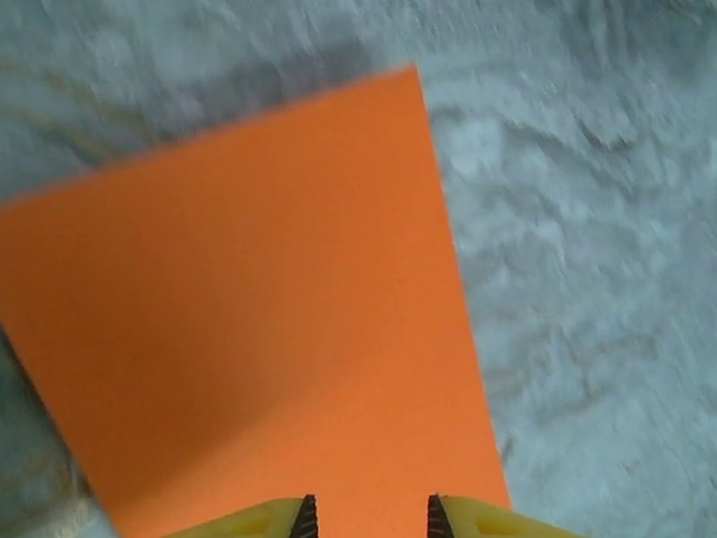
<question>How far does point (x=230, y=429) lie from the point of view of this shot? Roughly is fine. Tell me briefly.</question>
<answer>The distance from the camera to point (x=230, y=429) is 11 centimeters.</answer>
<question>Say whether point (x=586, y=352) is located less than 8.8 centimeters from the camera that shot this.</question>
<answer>No.</answer>
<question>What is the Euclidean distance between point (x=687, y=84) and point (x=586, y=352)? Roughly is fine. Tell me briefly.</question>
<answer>The distance separating point (x=687, y=84) and point (x=586, y=352) is roughly 13 centimeters.</answer>
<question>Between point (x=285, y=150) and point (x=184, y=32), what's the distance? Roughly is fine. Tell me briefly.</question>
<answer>The 3D distance between point (x=285, y=150) and point (x=184, y=32) comes to 3 centimeters.</answer>
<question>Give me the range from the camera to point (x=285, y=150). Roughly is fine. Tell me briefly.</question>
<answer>Point (x=285, y=150) sits 12 centimeters from the camera.</answer>
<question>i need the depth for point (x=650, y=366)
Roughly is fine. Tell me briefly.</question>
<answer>Looking through the camera, point (x=650, y=366) is about 24 centimeters away.</answer>
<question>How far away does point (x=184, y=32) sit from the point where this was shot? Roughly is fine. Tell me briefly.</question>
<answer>Looking through the camera, point (x=184, y=32) is about 11 centimeters away.</answer>
